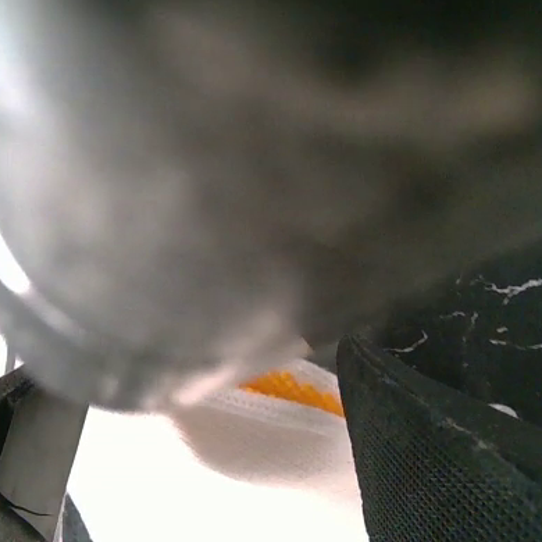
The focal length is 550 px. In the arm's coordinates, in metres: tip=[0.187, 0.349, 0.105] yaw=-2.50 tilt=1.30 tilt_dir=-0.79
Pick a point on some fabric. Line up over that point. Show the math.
Fabric: pixel (243, 538)
Spot straight below the gripper: (313, 397)
Error right in the image ≈ -0.024 m
Error up in the image ≈ -0.052 m
Image right, in the arm's axes = (cos(yaw), sin(yaw)) = (cos(-2.50), sin(-2.50)) = (-0.801, -0.598)
Image up, in the arm's axes = (-sin(yaw), cos(yaw)) = (0.598, -0.801)
Move = error right × image right + error up × image up = -0.024 × (-0.801, -0.598) + (-0.052) × (0.598, -0.801) = (-0.012, 0.056) m
Target = tip + move = (0.187, 0.349) + (-0.012, 0.056) = (0.175, 0.405) m
Distance to move = √((-0.012)² + 0.056²) = 0.057 m
Lined up before moving (within 0.02 m)? 0.057 ≥ 0.02, so no
